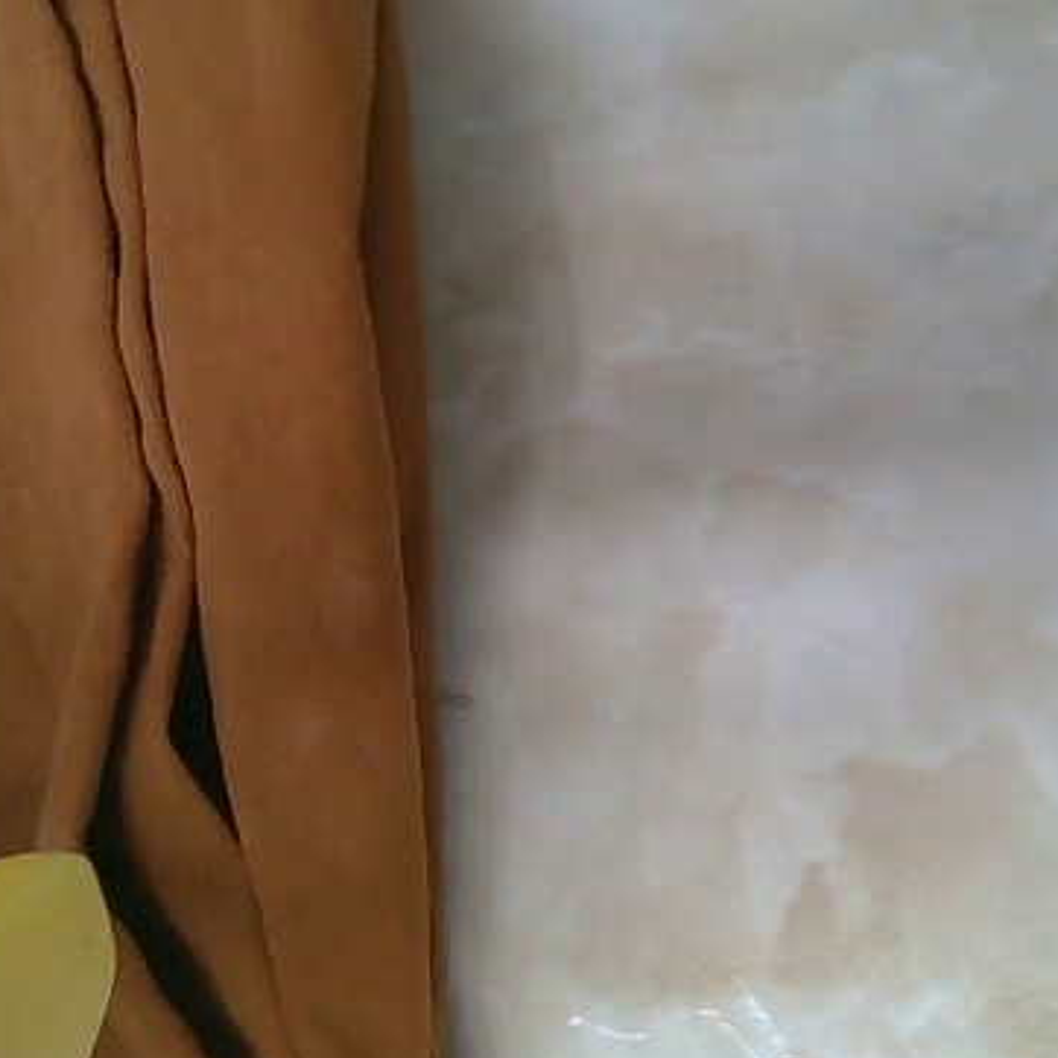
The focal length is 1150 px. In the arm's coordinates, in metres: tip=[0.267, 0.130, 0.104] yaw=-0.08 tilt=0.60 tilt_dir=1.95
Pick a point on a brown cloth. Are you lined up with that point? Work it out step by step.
Brown cloth: pixel (80, 539)
Going straight down, the gripper lands at: (836, 744)
Gap right in the image ≈ -0.142 m
Gap up in the image ≈ 0.035 m
Image right, in the arm's axes = (cos(yaw), sin(yaw)) = (cos(-0.08), sin(-0.08)) = (0.997, -0.080)
Image up, in the arm's axes = (-sin(yaw), cos(yaw)) = (0.080, 0.997)
Move = gap right · image right + gap up · image up = -0.142 · (0.997, -0.080) + 0.035 · (0.080, 0.997) = (-0.139, 0.046) m
Target = tip + move = (0.267, 0.130) + (-0.139, 0.046) = (0.128, 0.176) m
Distance to move = √((-0.139)² + 0.046²) = 0.146 m
Lined up (within 0.02 m)? 0.146 ≥ 0.02, so no
